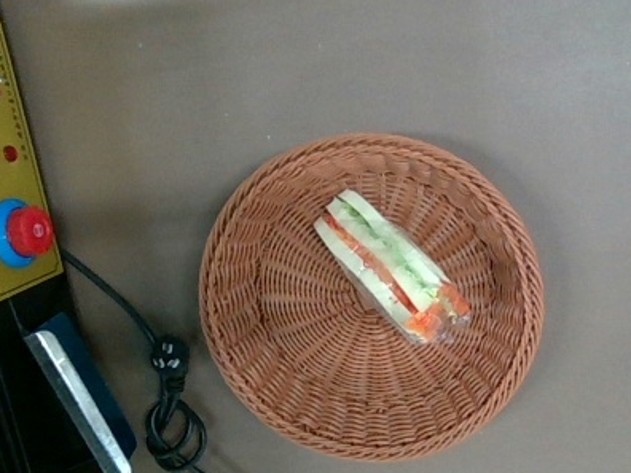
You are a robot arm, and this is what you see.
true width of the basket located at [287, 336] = 29.3 cm
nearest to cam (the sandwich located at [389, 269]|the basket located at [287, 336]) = the sandwich
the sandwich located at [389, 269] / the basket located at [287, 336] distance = 16.8 cm
